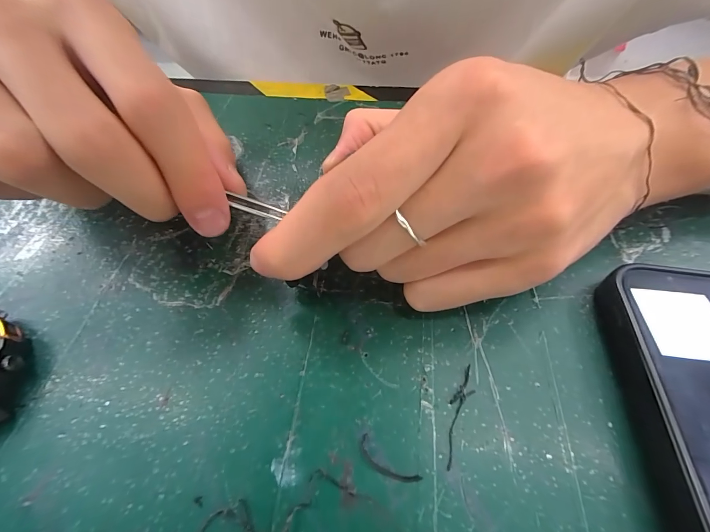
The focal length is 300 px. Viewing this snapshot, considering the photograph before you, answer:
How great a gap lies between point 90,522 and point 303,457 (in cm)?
5.9

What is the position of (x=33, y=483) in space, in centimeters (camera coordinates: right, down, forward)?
(-9.4, 6.4, 8.9)

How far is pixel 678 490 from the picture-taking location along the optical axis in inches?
3.06

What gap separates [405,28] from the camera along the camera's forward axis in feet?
0.691

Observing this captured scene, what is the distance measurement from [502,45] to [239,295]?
0.764 ft

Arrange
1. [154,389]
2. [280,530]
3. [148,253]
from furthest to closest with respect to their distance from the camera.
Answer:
[148,253], [154,389], [280,530]

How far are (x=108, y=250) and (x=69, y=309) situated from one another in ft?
0.096

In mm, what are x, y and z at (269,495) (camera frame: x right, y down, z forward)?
(-24, 66, 87)

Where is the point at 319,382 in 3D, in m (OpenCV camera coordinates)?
(-0.012, 0.040, 0.105)

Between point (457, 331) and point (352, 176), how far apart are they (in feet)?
0.231

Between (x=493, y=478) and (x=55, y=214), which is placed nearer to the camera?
(x=493, y=478)

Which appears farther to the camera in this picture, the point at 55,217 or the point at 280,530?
the point at 55,217

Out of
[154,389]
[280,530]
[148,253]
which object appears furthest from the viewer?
[148,253]

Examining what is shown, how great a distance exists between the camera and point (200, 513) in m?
0.085

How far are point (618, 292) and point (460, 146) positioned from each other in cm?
8.3

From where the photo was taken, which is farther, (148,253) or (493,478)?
(148,253)

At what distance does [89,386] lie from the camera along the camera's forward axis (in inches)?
4.12

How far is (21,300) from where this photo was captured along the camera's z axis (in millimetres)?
125

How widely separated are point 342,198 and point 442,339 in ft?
0.215

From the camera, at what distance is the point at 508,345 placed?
10.9cm

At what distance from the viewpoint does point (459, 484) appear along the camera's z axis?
8.7cm

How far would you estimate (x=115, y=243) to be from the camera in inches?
5.50

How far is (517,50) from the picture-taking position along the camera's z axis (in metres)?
0.203
